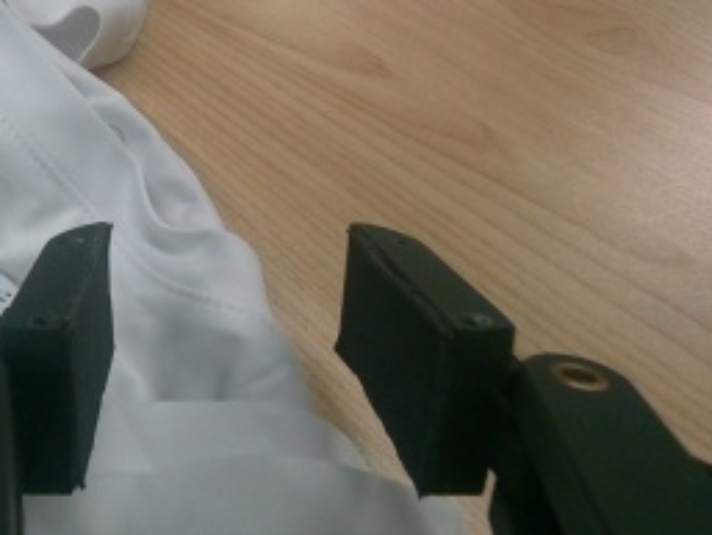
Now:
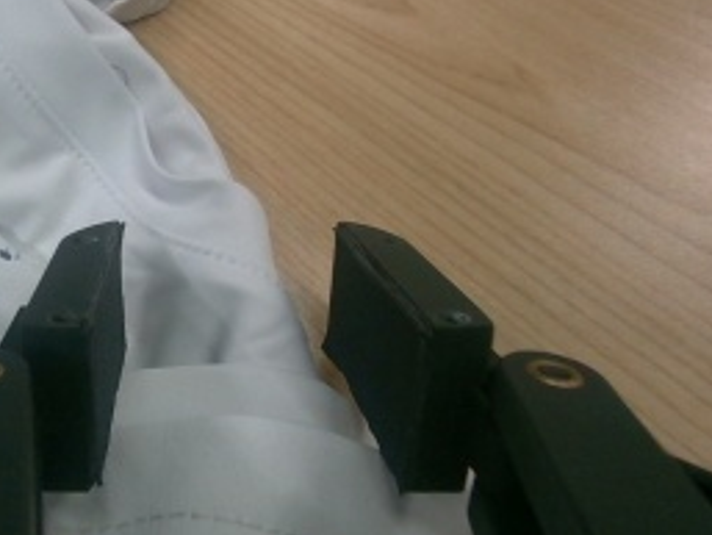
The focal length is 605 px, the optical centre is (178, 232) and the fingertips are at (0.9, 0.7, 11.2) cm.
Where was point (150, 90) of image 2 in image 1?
[144, 145]
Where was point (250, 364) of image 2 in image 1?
[252, 401]
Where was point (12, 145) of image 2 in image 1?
[24, 202]
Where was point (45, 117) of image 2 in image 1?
[51, 175]
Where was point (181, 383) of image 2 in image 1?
[188, 416]
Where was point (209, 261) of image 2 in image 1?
[209, 309]
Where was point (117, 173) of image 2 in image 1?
[121, 226]
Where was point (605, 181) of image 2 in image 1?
[564, 232]
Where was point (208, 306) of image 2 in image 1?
[210, 350]
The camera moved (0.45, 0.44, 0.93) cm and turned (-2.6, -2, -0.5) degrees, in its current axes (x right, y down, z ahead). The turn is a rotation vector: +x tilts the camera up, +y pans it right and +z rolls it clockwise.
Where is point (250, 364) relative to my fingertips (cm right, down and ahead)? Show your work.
In image 1: (252, 401)
Lens distortion: small
Corrected for the turn = (252, 401) rotated by (2.6, 2, 0.5) degrees = (271, 373)
Shift in x = 271 - 250 = 21 px
Pixels from centre = 271 - 178 = 93 px
Depth = (focal length * move right - pixels from centre * move ahead) / shift = (605 * 0.45 - 93 * 0.93) / 21 = (272.25 - 86.49) / 21 = 185.76 / 21 = 8.8 cm
Right of the camera = (x - centre x) * depth / focal length = (250 - 178) * 8.8 / 605 = 1.0 cm
Down from the camera = (y - centre y) * depth / focal length = (364 - 232) * 8.8 / 605 = 1.9 cm
From the fingertips = (right, down, depth) - fingertips = (1.0, 1.9, 8.8) - (0.9, 0.7, 11.2) = (0.1, 1.2, -2.4) cm
Is that point where the fingertips would close? maybe
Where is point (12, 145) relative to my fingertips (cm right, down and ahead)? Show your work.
In image 1: (24, 202)
Lens distortion: small
Corrected for the turn = (24, 202) rotated by (2.6, 2, 0.5) degrees = (46, 174)
Shift in x = 46 - 12 = 34 px
Pixels from centre = 46 - 178 = -132 px
Depth = (focal length * move right - pixels from centre * move ahead) / shift = (605 * 0.45 - (-132) * 0.93) / 34 = (272.25 - (-122.76)) / 34 = 395.01 / 34 = 11.6 cm
Right of the camera = (x - centre x) * depth / focal length = (12 - 178) * 11.6 / 605 = -3.2 cm
Down from the camera = (y - centre y) * depth / focal length = (145 - 232) * 11.6 / 605 = -1.7 cm
From the fingertips = (right, down, depth) - fingertips = (-3.2, -1.7, 11.6) - (0.9, 0.7, 11.2) = (-4.1, -2.4, 0.4) cm
Is that point where the fingertips would close? no
